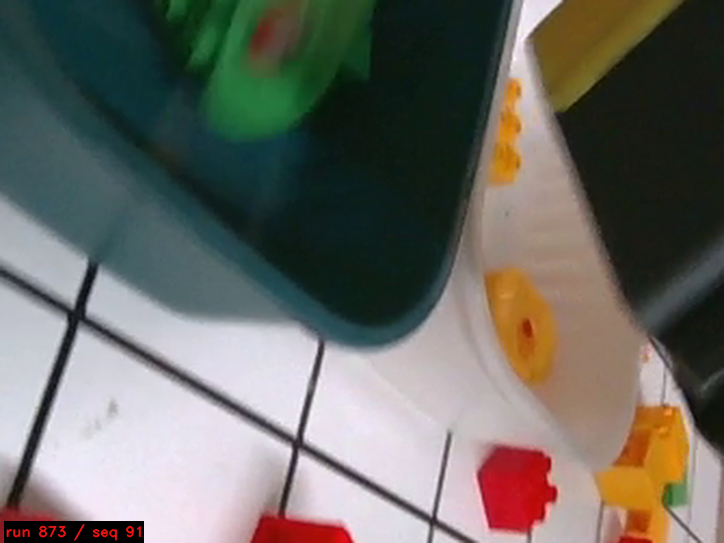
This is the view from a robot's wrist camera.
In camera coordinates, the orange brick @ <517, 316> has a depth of 14 inches.
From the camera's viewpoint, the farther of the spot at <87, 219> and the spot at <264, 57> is the spot at <264, 57>.
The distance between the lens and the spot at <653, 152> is 5 inches.
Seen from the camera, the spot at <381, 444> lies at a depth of 13 inches.
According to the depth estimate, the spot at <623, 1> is 6 inches from the camera.
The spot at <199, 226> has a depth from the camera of 6 inches.
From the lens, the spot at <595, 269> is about 16 inches away.
